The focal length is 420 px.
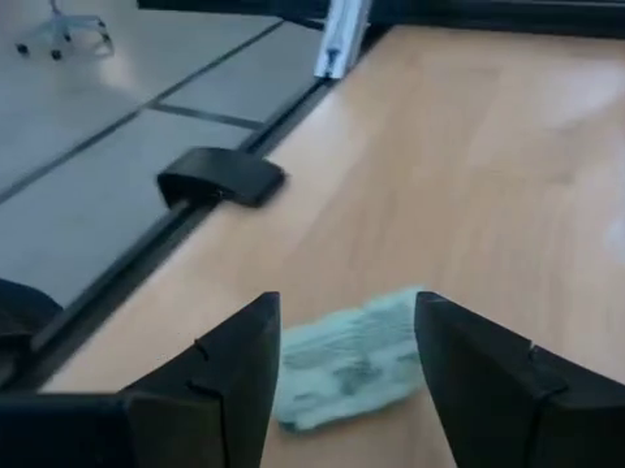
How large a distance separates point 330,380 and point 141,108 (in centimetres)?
205.5

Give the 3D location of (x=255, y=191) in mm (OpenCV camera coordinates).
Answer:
(-25, -18, 182)

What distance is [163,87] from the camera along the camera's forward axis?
81.67 inches

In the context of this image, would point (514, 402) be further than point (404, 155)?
No

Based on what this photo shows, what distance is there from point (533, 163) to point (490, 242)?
0.199 feet

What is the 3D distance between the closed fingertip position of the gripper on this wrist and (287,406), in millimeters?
33

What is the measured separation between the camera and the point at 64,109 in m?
1.97

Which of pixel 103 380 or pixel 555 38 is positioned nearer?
pixel 103 380

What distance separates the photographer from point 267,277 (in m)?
0.15

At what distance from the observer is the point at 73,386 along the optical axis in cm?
12.5

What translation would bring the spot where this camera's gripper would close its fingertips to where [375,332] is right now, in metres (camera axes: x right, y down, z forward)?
(0.010, 0.011, 0.019)

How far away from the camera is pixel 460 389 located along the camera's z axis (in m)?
0.08

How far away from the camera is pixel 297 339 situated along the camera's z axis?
0.425 ft

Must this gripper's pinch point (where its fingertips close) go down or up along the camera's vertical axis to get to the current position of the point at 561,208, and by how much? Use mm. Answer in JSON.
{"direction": "up", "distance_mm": 29}

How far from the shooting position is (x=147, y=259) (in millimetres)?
164

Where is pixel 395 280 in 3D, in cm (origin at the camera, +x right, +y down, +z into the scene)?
(2.9, 1.6, 14.7)

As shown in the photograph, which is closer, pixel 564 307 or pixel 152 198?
pixel 564 307

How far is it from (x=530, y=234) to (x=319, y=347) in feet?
0.30

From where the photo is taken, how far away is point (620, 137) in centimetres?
20.2

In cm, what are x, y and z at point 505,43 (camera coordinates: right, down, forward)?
(13.6, -13.4, 29.7)

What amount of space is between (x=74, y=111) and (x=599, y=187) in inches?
88.20

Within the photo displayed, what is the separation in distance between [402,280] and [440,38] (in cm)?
24.3

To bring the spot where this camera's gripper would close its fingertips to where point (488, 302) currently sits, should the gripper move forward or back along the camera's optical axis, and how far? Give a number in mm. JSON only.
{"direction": "forward", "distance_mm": 29}

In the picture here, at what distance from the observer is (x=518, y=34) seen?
309 millimetres

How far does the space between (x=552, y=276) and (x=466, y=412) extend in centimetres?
8.5

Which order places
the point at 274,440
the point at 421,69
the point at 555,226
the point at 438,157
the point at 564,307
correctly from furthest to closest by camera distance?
the point at 421,69
the point at 438,157
the point at 555,226
the point at 564,307
the point at 274,440

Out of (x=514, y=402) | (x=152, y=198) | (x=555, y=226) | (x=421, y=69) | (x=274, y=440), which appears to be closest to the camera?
(x=514, y=402)
